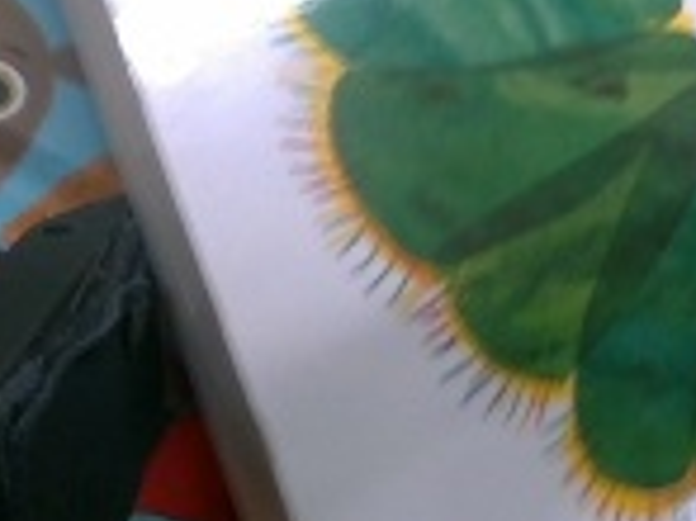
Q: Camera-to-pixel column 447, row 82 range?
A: 94 millimetres
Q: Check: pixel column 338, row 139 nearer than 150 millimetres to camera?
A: yes
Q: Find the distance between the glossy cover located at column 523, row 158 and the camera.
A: 95 millimetres
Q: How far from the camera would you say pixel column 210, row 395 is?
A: 80 millimetres
